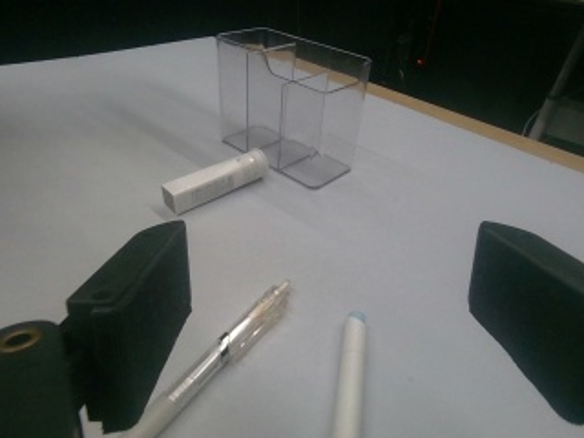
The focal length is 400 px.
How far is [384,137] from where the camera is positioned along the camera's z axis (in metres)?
0.44

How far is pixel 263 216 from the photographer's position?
308 mm

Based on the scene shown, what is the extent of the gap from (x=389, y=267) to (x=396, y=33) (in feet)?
6.29

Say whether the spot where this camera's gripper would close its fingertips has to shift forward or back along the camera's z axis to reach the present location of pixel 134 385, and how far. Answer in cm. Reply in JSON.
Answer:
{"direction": "back", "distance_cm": 4.5}

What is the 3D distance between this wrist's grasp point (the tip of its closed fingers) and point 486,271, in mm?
43

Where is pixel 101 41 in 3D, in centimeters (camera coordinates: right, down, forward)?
(-52.6, -49.1, 108.1)

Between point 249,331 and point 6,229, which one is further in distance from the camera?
point 6,229

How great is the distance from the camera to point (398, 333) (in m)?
0.23

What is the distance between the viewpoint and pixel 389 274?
0.874 feet

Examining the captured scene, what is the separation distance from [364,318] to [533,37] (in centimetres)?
173.8

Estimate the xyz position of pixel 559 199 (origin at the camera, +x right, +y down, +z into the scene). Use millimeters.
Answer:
(243, -17, 362)

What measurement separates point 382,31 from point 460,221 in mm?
1692

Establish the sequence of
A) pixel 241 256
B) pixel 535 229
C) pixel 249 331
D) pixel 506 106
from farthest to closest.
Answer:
pixel 506 106 > pixel 535 229 > pixel 241 256 > pixel 249 331

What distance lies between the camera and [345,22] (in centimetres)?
162.8

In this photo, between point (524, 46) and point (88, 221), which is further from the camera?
point (524, 46)

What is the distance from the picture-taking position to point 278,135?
1.119ft

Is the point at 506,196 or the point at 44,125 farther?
the point at 44,125

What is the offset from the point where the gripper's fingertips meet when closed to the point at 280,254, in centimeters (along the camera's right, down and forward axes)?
(-1.5, 1.8, 16.2)

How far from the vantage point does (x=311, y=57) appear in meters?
0.35

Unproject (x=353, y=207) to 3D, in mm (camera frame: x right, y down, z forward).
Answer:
(50, -10, 328)

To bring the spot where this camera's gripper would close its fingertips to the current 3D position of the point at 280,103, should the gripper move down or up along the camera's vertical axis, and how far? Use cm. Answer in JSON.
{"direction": "up", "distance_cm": 10.1}

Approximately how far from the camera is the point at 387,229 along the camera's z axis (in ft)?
1.01

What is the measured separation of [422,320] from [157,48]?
0.62 meters

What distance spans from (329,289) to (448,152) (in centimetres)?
25.1

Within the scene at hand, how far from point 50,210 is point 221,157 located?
15.1 cm

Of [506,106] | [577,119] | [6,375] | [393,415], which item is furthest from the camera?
[506,106]

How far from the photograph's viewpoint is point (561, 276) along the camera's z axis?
0.07 metres
